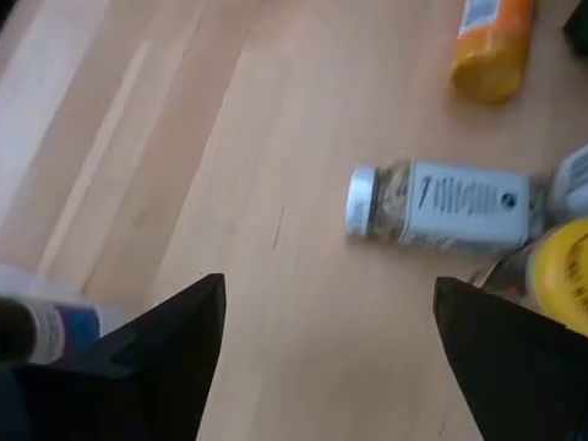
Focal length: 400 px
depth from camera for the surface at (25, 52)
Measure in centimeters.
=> Looks like 36.3 centimeters.
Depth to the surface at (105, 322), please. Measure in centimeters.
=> Approximately 26.8 centimeters.
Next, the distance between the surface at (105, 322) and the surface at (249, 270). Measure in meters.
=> Estimated: 0.105 meters.
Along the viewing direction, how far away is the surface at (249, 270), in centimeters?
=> About 27.5 centimeters.
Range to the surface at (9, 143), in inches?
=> It's about 13.1 inches away.
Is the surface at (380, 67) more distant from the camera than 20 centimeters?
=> Yes
